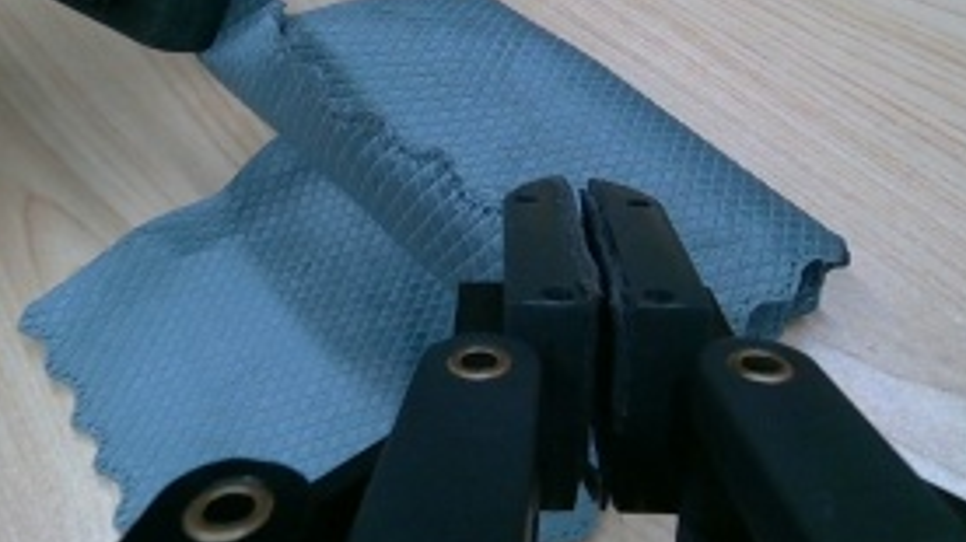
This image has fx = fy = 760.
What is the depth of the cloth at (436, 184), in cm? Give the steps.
Actual span ≈ 15.2 cm
Edge pixels: (25, 311), (664, 114)
Span in pixels = √((664 − 25)² + (311 − 114)²) = 669 px
Distance from the camera = focal length × actual span ÷ span in pixels = 760 × 15.2 ÷ 669 = 17.3 cm
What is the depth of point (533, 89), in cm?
15.7
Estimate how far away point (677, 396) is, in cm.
7.5
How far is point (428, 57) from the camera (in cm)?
16.1
